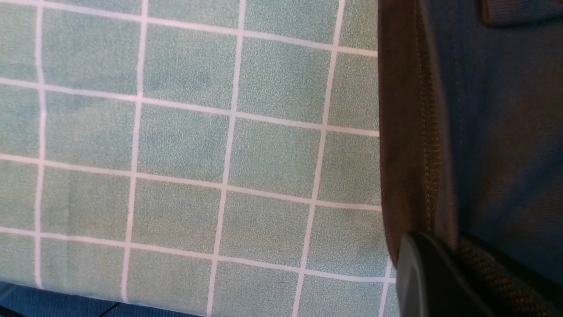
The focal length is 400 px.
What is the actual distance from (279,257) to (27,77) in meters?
0.160

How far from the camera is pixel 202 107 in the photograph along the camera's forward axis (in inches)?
8.07

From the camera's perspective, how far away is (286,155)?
0.210 metres

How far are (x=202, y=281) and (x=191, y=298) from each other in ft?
0.041

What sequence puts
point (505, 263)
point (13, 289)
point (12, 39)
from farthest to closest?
point (13, 289) → point (12, 39) → point (505, 263)

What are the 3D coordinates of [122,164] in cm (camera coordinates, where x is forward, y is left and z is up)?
(21.0, 8.5, 0.0)

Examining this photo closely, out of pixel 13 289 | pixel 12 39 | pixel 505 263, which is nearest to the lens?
pixel 505 263

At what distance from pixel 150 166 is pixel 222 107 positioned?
0.162ft

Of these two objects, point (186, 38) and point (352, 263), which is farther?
point (352, 263)

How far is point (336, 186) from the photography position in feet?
0.699

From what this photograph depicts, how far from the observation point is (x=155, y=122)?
0.677ft

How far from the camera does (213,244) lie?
219mm

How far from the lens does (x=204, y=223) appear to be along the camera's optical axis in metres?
0.217

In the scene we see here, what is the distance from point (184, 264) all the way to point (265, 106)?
0.099 meters

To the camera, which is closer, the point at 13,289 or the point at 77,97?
the point at 77,97

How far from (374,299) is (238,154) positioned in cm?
11.3

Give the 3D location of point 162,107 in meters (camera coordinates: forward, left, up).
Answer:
(0.205, 0.062, 0.029)

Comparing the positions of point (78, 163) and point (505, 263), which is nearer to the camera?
point (505, 263)

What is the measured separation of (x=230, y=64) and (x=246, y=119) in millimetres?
29

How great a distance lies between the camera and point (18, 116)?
20.5cm

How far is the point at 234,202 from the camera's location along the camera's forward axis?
0.706 feet

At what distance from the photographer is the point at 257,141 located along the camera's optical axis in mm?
208

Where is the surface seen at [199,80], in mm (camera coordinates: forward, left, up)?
(203, 42, 42)
